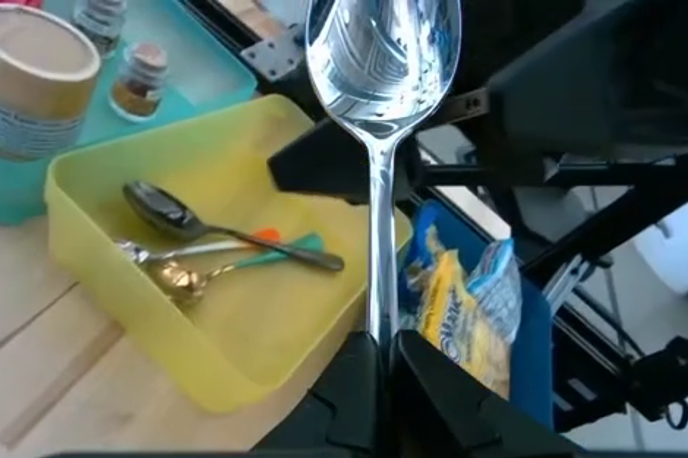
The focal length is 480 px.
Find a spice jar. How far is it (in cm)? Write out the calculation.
Location: (133, 97)
Endpoints: (128, 119), (153, 44)
Size in pixels = sqrt((153 - 128)^2 + (119 - 44)^2) = 79 px
Physical size ≈ 6.5 cm
Depth = focal length * physical size / size in pixels = 480 * 6.5 / 79 = 39.5 cm
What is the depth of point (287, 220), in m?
0.46
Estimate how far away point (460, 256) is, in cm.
51.3
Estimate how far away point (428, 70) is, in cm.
12.0
